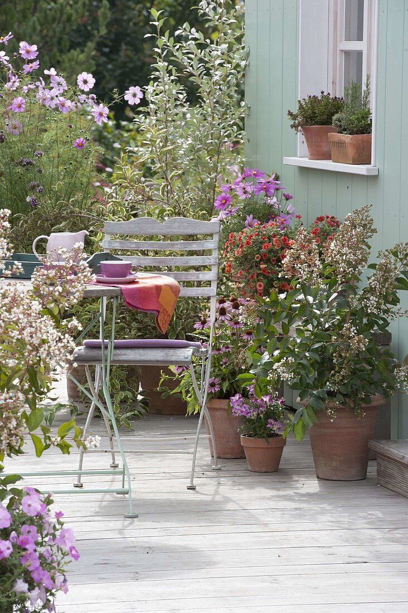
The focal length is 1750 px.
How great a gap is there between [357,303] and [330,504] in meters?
0.82

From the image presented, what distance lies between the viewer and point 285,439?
7.35 meters

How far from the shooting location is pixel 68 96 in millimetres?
10690

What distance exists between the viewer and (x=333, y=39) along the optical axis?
370 inches

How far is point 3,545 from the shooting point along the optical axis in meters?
3.47

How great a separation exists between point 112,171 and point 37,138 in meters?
1.78

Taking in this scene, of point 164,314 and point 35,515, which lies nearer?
point 35,515

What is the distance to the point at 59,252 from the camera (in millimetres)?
4363

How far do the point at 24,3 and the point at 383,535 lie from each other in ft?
73.8

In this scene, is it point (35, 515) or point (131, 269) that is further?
point (131, 269)

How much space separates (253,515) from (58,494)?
0.75 metres

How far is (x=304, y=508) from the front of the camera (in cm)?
663

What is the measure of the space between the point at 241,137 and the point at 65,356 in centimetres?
720

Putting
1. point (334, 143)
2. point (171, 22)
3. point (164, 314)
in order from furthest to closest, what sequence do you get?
point (171, 22) > point (334, 143) > point (164, 314)

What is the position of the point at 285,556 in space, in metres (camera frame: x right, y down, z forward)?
(0.26, 0.82, 5.70)

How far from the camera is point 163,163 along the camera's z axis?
10527 millimetres

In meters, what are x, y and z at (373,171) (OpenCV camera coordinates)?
(0.77, -0.61, 7.93)

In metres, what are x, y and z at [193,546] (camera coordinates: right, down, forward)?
(-0.04, 0.81, 5.88)

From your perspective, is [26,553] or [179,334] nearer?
[26,553]

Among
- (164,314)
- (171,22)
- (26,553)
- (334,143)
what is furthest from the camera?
(171,22)

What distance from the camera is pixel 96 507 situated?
22.2 feet

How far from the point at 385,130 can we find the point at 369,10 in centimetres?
106

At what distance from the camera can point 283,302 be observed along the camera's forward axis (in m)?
7.15
